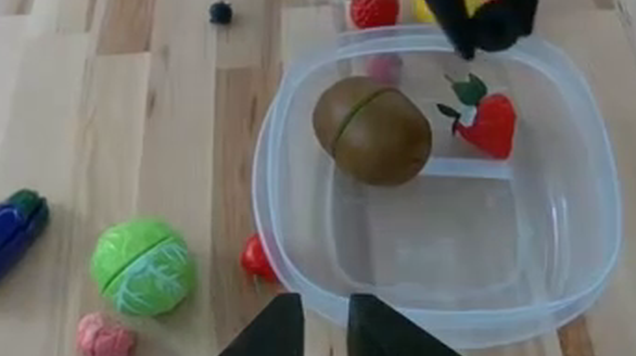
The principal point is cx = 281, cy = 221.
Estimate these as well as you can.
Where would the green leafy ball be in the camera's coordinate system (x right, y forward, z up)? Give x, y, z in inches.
(-2.7, 11.5, -0.9)
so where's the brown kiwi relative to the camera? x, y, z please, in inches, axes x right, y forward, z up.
(1.9, 12.3, 1.8)
